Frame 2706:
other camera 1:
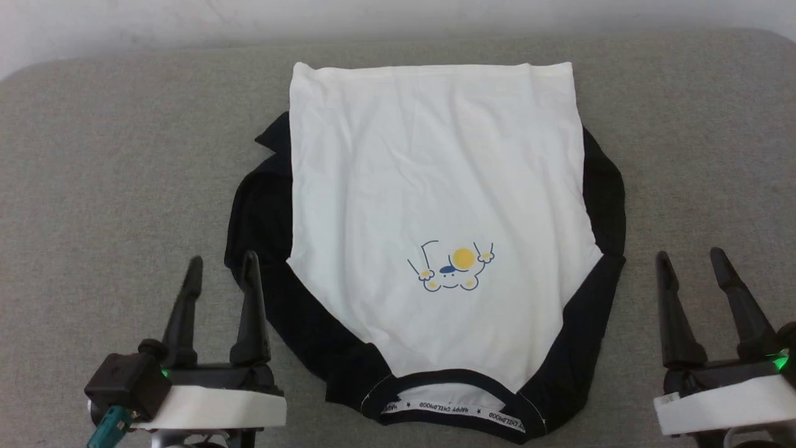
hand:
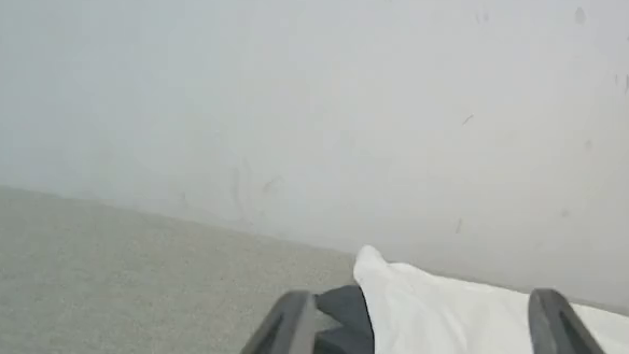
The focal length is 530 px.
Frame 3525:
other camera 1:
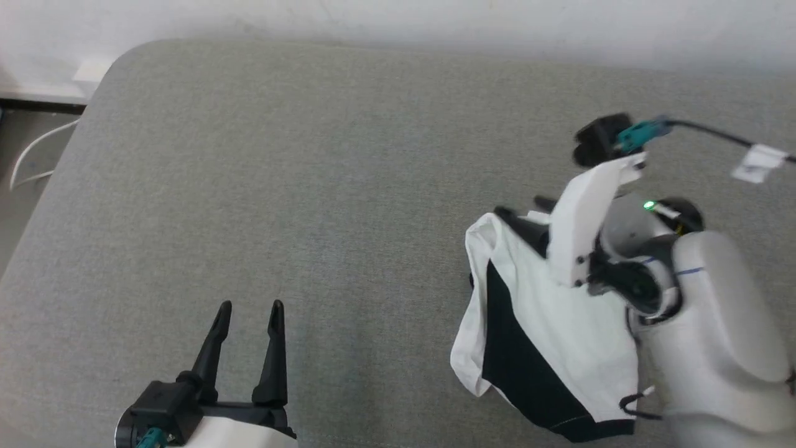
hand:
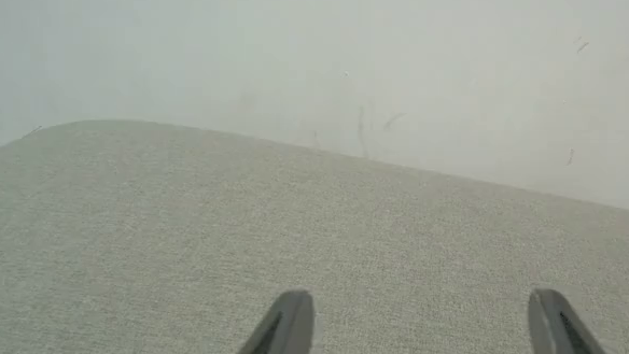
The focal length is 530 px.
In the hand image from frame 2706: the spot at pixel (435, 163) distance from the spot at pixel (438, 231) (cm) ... 9
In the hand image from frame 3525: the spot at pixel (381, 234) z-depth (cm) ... 37
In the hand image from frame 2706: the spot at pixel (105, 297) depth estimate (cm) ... 37
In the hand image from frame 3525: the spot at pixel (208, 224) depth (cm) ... 38
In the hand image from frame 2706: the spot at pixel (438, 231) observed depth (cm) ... 64
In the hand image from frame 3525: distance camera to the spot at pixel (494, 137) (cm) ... 64
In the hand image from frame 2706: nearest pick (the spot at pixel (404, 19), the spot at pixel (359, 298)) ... spot at pixel (359, 298)
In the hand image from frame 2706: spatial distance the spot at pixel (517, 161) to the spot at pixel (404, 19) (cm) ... 20
